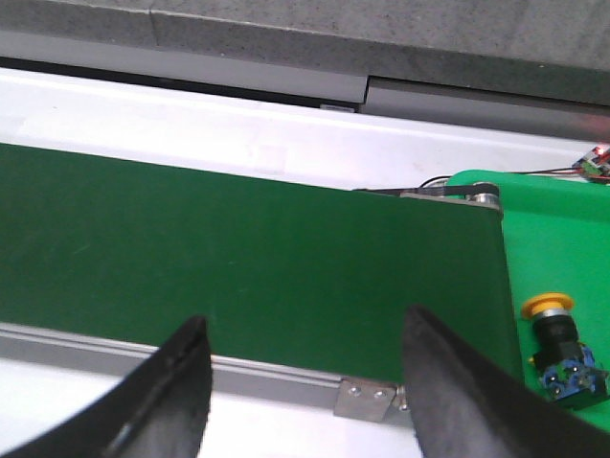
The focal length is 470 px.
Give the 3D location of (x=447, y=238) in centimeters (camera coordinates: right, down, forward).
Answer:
(10.4, 0.7, 34.1)

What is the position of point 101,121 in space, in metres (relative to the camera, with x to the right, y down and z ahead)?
(-0.213, -0.113, 0.492)

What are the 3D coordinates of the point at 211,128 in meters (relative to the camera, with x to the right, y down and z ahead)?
(-0.099, -0.106, 0.494)

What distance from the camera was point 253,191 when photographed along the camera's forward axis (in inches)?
14.17

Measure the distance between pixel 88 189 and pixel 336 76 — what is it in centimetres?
27.0

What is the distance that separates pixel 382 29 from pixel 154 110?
25.1cm

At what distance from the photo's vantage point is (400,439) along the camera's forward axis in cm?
32.5

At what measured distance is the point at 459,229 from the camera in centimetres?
34.6

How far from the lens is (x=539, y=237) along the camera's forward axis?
42.1 cm

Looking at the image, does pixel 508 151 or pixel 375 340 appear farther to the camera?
pixel 508 151

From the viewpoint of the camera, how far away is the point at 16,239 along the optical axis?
329 millimetres

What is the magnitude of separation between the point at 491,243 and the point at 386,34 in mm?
228

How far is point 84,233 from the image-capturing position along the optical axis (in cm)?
33.3

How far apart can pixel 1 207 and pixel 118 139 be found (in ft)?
0.522

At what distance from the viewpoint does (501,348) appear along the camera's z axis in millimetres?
294

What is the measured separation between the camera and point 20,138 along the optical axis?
0.475 metres

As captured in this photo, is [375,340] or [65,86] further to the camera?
[65,86]

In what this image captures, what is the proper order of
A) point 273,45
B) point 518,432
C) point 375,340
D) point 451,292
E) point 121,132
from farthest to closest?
point 121,132 > point 273,45 > point 451,292 > point 375,340 > point 518,432

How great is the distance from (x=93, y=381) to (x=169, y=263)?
0.108m

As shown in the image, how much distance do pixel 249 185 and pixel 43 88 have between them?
311mm

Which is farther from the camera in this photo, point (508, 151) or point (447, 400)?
point (508, 151)

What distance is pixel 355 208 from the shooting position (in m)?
0.354

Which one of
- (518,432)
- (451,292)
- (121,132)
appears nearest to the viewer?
(518,432)
